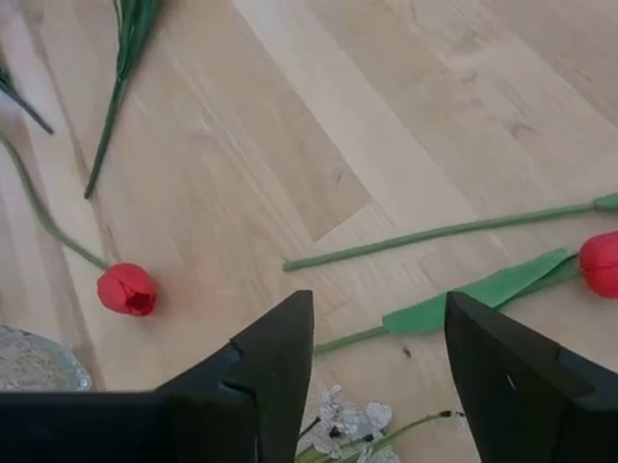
The spot at (x=403, y=120) sits 11.1 inches from the camera.
The spot at (x=370, y=372) sits 9.7 inches from the camera.
The spot at (x=299, y=407) sits 3.4 inches from the camera.
The spot at (x=272, y=324) sits 3.2 inches from the camera.
The spot at (x=595, y=188) sits 8.9 inches from the camera.
The spot at (x=215, y=232) sits 12.4 inches from the camera.
The segment joining the spot at (x=595, y=188) and the spot at (x=277, y=172) has a length of 8.1 inches.
The spot at (x=215, y=232) and the spot at (x=403, y=120) sit about 6.2 inches from each other.
